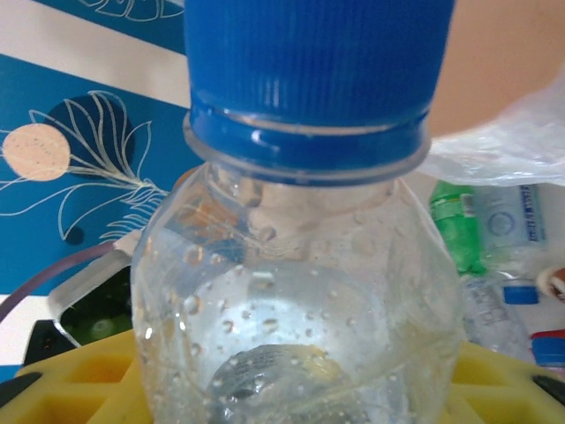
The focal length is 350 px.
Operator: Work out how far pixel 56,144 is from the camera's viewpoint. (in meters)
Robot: 0.631 m
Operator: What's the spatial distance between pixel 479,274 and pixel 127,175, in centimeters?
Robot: 62.7 cm
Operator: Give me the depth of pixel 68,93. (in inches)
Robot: 25.1 in
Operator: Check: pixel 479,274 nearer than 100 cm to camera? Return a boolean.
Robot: true
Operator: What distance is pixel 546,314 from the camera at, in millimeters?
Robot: 366 mm
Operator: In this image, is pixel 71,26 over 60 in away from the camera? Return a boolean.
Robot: false
